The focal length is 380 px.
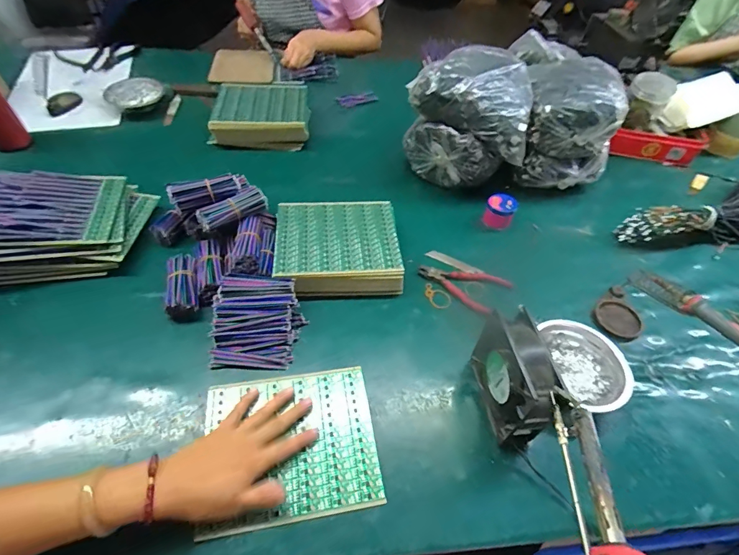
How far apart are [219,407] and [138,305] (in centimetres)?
22.1

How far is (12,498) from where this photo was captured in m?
0.334

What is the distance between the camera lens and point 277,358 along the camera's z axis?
0.514m

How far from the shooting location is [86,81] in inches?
39.22

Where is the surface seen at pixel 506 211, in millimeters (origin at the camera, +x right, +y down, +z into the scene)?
(248, -119, 694)

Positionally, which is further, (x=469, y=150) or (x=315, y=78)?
(x=315, y=78)

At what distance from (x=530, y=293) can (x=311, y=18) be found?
0.966m

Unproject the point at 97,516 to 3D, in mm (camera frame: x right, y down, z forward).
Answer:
(-242, 212, 341)

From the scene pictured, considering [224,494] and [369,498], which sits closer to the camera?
[224,494]

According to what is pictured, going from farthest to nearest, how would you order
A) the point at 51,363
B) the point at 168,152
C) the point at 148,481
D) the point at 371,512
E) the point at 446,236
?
the point at 168,152 → the point at 446,236 → the point at 51,363 → the point at 371,512 → the point at 148,481

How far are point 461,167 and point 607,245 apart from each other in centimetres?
29.9

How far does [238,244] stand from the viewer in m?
0.561

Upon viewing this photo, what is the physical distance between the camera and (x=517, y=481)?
0.430 metres

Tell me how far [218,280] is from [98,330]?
0.612 ft

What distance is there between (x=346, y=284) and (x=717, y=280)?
62.6 cm

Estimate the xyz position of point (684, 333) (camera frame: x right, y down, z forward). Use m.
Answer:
(0.471, 0.083, 0.574)

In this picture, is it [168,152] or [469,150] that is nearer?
[469,150]

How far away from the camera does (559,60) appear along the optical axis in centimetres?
79.4

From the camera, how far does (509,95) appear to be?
2.158 feet

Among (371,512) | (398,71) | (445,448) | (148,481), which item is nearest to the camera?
(148,481)

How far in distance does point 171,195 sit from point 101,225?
111mm

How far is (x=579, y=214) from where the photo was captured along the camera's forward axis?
762 mm

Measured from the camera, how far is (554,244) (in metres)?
0.700
